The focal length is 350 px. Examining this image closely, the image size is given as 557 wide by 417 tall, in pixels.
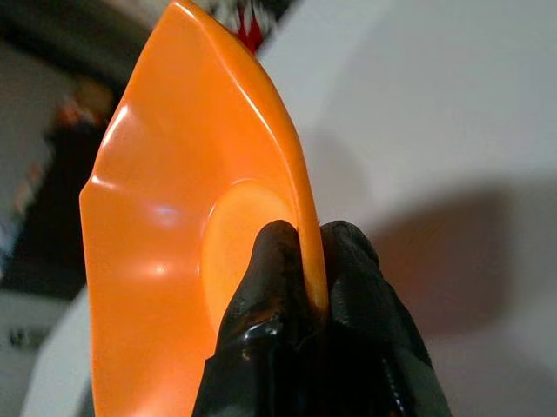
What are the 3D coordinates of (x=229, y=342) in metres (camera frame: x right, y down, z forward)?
(-0.008, 0.024, 0.061)

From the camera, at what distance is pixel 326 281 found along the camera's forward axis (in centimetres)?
6.9

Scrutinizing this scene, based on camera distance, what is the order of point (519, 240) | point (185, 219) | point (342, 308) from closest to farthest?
point (342, 308), point (519, 240), point (185, 219)

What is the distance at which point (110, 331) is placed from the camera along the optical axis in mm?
200

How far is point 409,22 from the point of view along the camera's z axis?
24.1cm

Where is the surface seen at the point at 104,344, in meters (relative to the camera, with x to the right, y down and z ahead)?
(-0.097, 0.078, 0.197)

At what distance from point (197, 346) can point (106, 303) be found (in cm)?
6.1

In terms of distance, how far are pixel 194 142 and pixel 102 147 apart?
0.06 meters

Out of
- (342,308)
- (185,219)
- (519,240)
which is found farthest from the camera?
(185,219)

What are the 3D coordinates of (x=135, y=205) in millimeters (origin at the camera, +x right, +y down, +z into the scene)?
(-81, 1, 202)

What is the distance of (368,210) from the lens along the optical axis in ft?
0.69

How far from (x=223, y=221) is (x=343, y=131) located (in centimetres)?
12.3

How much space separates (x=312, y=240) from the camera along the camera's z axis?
0.07m

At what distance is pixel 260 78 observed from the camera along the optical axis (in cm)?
8.5

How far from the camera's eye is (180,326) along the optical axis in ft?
0.64

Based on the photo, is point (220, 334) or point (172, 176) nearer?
point (220, 334)

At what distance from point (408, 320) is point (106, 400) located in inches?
7.25

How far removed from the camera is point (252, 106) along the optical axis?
0.274ft

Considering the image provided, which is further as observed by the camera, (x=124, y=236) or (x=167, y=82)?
(x=124, y=236)

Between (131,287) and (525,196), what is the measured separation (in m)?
0.20

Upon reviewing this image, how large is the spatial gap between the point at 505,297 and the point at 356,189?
0.346 ft

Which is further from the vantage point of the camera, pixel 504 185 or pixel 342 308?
pixel 504 185

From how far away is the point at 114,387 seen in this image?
7.40 inches
